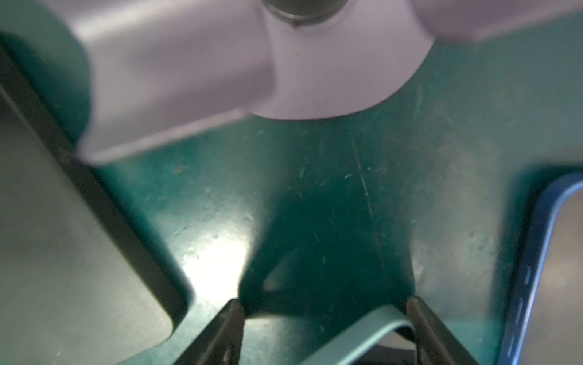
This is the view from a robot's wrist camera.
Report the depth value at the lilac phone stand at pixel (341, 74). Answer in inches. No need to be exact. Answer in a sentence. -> That's 3 inches.
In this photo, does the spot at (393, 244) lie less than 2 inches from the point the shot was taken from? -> No
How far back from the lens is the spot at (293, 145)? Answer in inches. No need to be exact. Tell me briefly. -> Around 3 inches.
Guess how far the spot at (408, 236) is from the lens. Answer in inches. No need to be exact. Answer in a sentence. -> The spot at (408, 236) sits about 3 inches away.
